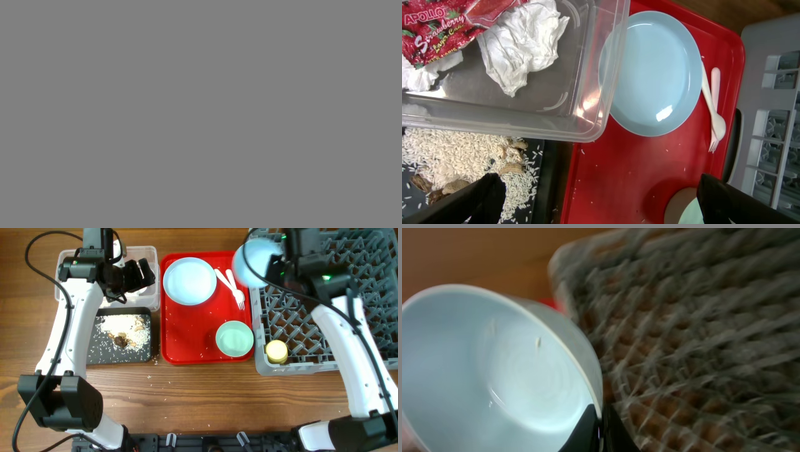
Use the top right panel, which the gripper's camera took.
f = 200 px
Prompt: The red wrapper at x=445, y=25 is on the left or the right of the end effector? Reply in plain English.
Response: Relative to the gripper, the red wrapper at x=445, y=25 is on the left.

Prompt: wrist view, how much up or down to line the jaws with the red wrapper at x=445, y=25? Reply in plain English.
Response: In the end effector frame, the vertical misalignment between the approach axis and the red wrapper at x=445, y=25 is 6.3 centimeters up.

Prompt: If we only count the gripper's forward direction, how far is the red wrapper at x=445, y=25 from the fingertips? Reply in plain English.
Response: The approach-axis offset between the TCP and the red wrapper at x=445, y=25 is 14.0 centimeters.

